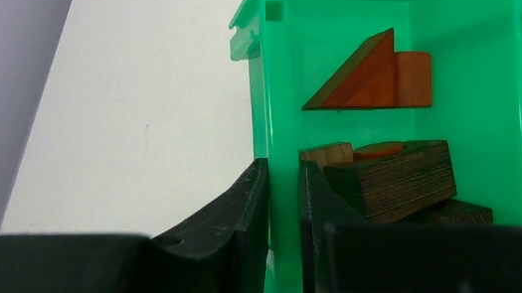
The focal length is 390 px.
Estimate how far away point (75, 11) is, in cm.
52.5
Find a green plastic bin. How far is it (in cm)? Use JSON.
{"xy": [476, 61], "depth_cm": 19.6}
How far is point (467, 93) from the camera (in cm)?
20.2
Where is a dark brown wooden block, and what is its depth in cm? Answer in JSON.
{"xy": [402, 178], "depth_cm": 19.7}
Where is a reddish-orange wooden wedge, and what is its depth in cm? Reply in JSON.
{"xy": [362, 81], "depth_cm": 20.9}
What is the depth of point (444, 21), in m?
0.210
